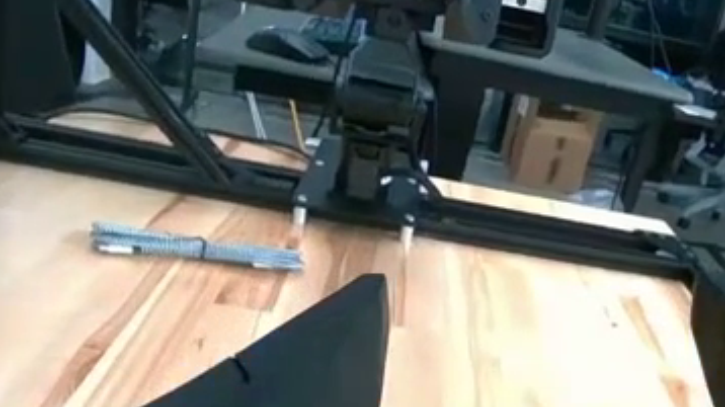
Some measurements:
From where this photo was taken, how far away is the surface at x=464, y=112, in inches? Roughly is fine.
41

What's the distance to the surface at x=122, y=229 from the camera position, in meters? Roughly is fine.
0.57

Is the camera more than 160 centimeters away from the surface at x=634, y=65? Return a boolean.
False

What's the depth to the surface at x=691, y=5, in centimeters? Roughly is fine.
315

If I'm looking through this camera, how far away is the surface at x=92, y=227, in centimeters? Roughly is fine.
57

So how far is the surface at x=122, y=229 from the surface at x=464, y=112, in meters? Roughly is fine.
0.61

